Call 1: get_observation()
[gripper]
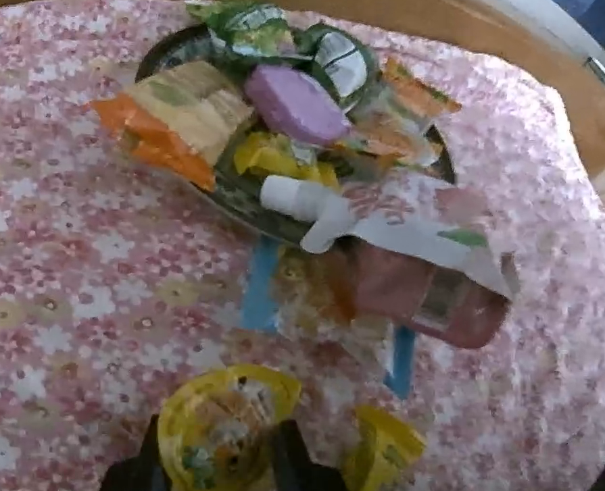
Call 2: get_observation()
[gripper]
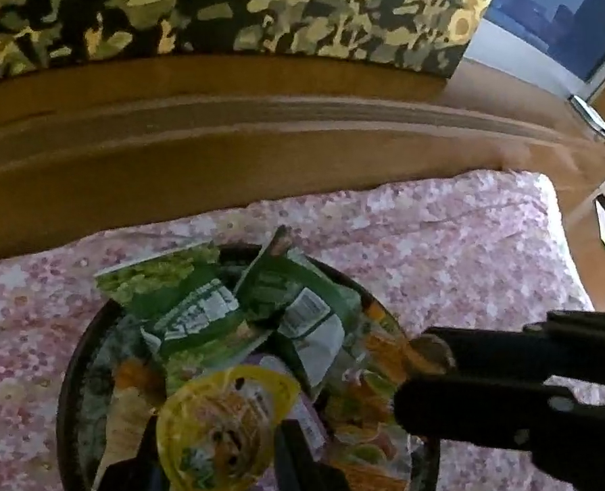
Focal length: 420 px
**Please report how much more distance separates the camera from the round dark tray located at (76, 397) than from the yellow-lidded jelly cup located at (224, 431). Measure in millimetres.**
33

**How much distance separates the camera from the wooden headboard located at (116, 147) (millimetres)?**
141

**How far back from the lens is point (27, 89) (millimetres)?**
129

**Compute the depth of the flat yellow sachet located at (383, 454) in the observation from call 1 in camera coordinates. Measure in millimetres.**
122

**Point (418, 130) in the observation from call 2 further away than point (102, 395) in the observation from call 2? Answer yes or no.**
Yes.

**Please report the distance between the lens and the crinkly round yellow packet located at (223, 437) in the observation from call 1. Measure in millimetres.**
97

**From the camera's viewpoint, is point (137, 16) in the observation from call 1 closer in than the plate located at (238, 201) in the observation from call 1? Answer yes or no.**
No.

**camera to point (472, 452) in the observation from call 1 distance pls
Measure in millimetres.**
155

